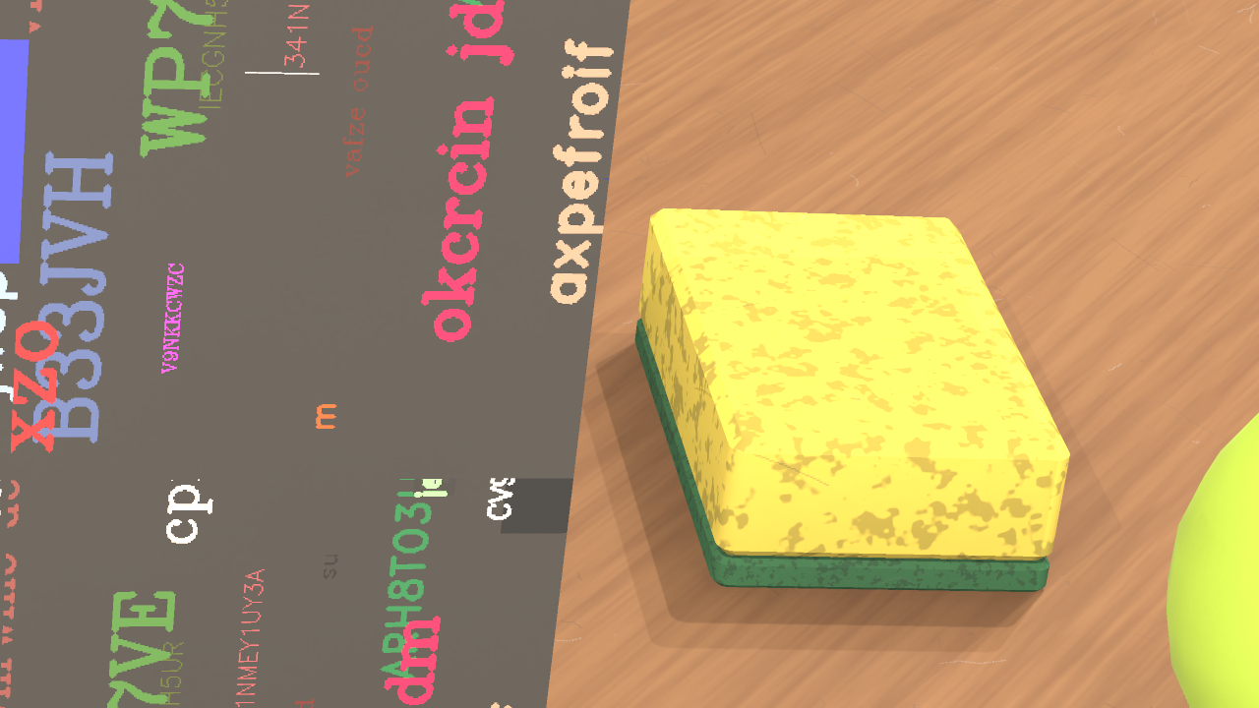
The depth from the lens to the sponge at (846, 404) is 709 millimetres.
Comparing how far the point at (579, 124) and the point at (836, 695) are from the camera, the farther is the point at (836, 695).
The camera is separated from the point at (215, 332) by 526 millimetres.
